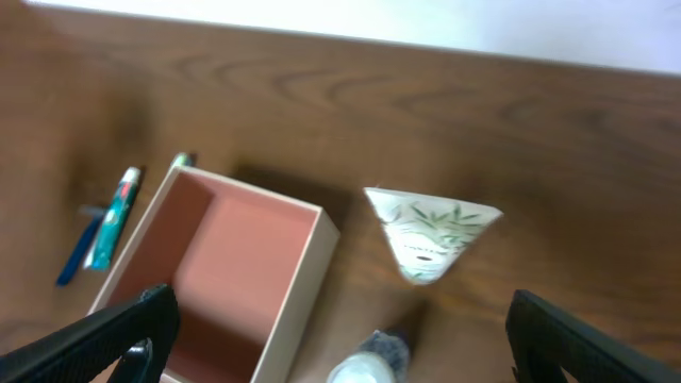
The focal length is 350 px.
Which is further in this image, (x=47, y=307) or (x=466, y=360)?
(x=47, y=307)

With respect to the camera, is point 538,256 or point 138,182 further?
point 138,182

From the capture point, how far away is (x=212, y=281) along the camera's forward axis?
16.83 inches

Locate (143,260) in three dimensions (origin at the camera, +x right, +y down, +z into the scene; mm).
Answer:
(-220, 80, 389)

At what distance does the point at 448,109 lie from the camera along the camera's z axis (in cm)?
45.6

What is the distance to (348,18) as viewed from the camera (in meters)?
0.510

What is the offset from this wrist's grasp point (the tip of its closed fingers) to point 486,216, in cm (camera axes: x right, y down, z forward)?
(8.4, -2.0, 9.9)

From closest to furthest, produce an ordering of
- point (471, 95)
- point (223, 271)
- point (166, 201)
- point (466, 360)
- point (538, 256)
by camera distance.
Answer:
1. point (466, 360)
2. point (538, 256)
3. point (166, 201)
4. point (223, 271)
5. point (471, 95)

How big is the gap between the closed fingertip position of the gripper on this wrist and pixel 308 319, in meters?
0.314

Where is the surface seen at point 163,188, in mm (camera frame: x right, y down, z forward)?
(-196, -1, 387)

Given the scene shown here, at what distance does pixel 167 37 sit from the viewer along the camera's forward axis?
0.635m

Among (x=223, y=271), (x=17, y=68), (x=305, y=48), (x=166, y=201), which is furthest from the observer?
(x=17, y=68)

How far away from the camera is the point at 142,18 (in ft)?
2.215

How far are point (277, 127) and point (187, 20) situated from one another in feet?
1.081

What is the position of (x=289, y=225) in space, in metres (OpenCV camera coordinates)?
(-0.059, 0.044, 0.435)

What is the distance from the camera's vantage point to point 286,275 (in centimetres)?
41.1

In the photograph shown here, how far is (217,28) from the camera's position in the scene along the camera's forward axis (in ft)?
2.020

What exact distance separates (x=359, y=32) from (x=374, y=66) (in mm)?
66

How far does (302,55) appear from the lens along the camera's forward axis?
1.794 feet

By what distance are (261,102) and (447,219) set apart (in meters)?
0.397

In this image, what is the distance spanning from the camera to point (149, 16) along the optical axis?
0.672m

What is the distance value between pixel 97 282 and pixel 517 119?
1.938 ft

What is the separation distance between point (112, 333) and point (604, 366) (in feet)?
0.312

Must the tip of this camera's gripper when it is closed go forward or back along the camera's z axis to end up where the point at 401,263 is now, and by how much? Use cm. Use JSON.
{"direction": "forward", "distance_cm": 20.2}

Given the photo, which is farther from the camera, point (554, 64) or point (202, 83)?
point (202, 83)

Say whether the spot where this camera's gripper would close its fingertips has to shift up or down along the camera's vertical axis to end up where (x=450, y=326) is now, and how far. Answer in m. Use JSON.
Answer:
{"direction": "down", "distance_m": 0.106}

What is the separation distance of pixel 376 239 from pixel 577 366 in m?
0.341
